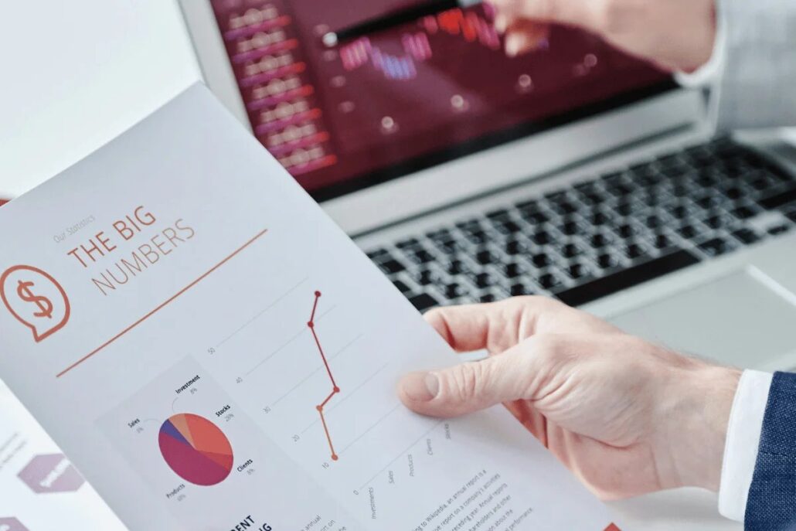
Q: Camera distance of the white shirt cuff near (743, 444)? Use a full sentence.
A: The image puts the white shirt cuff near (743, 444) at a depth of 0.626 m.
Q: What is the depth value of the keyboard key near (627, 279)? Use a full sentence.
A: The camera depth at the keyboard key near (627, 279) is 0.746 m.
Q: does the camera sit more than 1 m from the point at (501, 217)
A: no
